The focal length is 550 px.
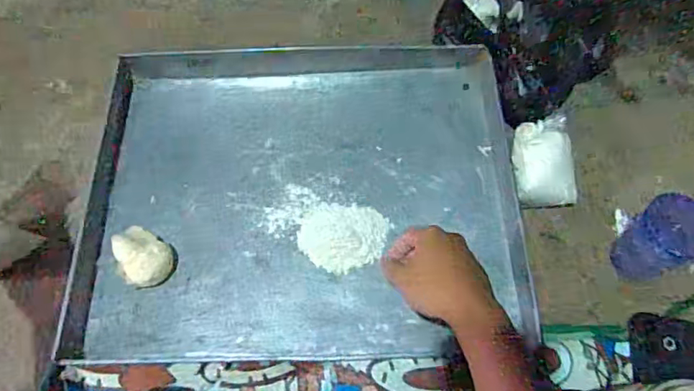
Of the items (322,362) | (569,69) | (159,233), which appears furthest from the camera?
(569,69)

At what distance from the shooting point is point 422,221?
2.265ft

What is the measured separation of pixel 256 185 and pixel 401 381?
0.300 metres

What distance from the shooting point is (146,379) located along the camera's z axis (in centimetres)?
58.0

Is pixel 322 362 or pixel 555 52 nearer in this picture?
pixel 322 362

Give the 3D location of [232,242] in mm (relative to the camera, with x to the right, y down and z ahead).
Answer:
(-142, 58, 677)

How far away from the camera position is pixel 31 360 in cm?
63.2

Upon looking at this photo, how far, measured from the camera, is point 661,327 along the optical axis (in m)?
0.615

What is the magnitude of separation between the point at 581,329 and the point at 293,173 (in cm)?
39.3

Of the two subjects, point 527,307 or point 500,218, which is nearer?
point 527,307

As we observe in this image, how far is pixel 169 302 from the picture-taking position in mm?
637

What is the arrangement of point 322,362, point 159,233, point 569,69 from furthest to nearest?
point 569,69, point 159,233, point 322,362

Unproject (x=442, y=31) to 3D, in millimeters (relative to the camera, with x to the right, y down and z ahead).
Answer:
(144, -246, 820)

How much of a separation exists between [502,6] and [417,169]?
0.283 m

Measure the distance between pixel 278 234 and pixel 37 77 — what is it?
0.463m

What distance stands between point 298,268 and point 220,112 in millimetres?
247

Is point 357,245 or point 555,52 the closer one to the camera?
point 357,245

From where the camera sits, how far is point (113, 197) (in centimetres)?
68.8

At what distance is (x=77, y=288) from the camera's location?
634 mm

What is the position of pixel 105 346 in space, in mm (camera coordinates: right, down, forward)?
(-265, 166, 598)

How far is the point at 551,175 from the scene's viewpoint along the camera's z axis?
67.4cm

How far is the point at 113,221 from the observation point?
0.676m

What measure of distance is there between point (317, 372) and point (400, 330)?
4.10 inches
